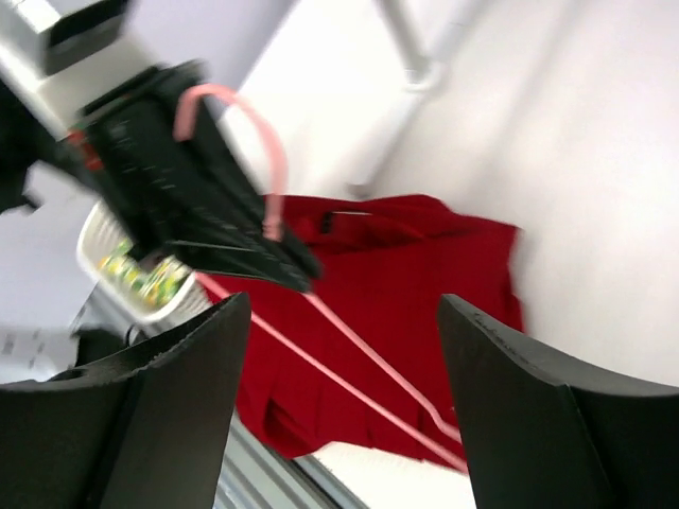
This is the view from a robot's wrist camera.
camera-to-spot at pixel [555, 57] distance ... 0.479 m
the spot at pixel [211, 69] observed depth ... 0.806 m
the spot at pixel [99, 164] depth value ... 0.195 m
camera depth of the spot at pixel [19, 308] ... 0.715 m
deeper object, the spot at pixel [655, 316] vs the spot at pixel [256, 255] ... the spot at pixel [655, 316]
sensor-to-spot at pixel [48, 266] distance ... 0.724 m
